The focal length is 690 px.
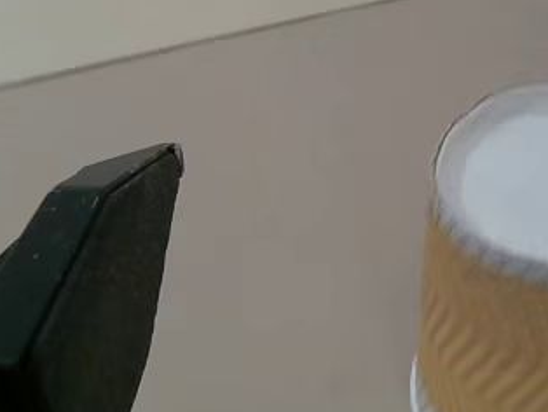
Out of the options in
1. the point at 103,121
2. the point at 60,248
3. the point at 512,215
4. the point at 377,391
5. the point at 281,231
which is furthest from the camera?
the point at 103,121

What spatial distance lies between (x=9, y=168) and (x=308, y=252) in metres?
0.142

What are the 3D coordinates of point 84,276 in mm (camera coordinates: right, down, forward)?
(-18, 7, 71)

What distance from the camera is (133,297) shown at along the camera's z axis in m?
0.085

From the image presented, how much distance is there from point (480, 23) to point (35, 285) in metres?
0.277

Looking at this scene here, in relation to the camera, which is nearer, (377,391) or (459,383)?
(459,383)

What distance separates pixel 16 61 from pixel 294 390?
24.6 cm

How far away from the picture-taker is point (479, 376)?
0.473ft

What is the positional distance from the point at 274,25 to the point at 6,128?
13.1 cm

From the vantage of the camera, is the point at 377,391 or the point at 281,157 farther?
the point at 281,157

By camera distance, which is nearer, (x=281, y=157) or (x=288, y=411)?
(x=288, y=411)

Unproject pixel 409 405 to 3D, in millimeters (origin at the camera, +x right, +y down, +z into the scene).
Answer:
(36, 52, 187)

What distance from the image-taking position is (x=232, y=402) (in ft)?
0.656

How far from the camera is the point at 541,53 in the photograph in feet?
0.916

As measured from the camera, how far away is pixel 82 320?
0.234 feet

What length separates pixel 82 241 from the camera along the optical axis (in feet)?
0.239

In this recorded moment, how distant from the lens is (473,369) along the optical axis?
0.471ft

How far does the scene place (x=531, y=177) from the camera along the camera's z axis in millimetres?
125

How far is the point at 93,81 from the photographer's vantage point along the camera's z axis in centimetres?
33.4

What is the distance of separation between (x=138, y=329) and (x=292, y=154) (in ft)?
0.604

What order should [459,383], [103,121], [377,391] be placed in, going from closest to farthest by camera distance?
[459,383] < [377,391] < [103,121]

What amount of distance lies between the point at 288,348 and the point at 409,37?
16.4 cm

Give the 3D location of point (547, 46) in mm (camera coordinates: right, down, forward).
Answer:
(117, -68, 282)
